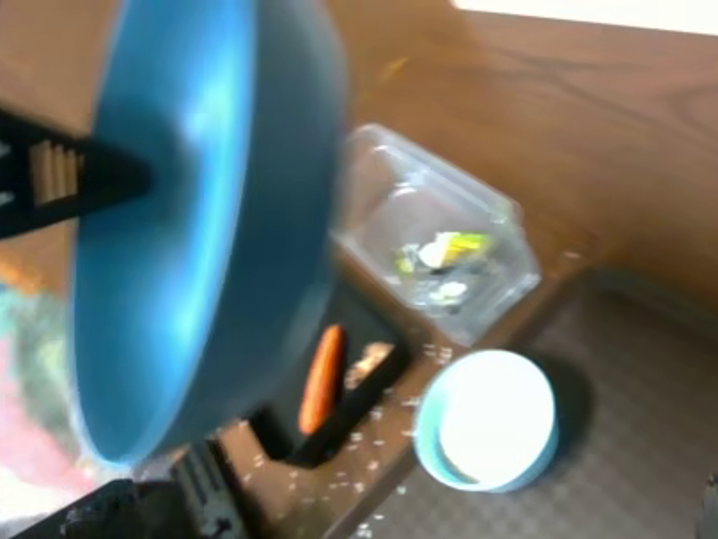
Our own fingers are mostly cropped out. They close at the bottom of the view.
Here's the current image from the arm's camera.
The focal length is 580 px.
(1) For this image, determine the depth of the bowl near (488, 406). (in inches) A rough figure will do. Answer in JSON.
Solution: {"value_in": 20}
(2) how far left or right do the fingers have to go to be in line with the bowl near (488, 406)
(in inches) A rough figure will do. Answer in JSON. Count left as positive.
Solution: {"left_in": -2}
